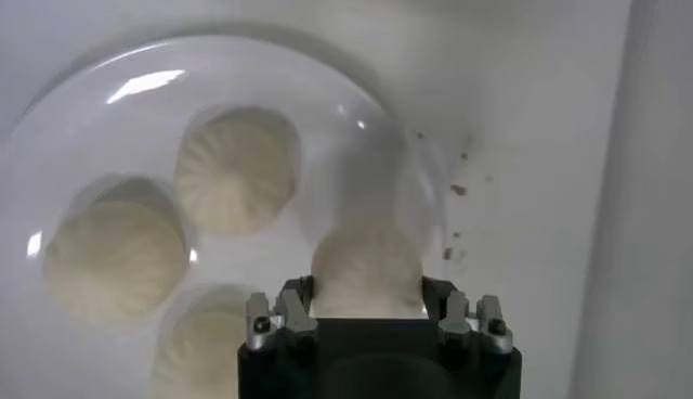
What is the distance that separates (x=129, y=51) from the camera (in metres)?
0.25

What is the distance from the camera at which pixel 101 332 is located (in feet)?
0.90

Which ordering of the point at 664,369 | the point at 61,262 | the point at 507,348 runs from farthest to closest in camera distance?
the point at 664,369, the point at 61,262, the point at 507,348

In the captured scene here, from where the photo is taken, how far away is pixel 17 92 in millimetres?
255

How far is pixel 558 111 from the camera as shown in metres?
0.36

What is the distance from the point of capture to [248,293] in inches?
11.69

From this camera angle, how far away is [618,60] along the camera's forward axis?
1.222ft

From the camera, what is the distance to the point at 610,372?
0.35 m

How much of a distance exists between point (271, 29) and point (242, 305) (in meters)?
0.23

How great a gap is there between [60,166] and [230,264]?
0.14m

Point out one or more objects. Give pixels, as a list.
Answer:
- baozi [367, 266]

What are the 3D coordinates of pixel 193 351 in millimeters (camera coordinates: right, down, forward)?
(-123, 118, 276)

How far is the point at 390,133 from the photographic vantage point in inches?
12.33

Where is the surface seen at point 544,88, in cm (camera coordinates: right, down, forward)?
(19.7, -11.4, 35.7)

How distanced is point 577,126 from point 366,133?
0.777 ft

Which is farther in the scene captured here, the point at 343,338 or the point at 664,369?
the point at 664,369

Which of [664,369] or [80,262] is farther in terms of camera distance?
[664,369]

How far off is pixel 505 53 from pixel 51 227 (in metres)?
0.41
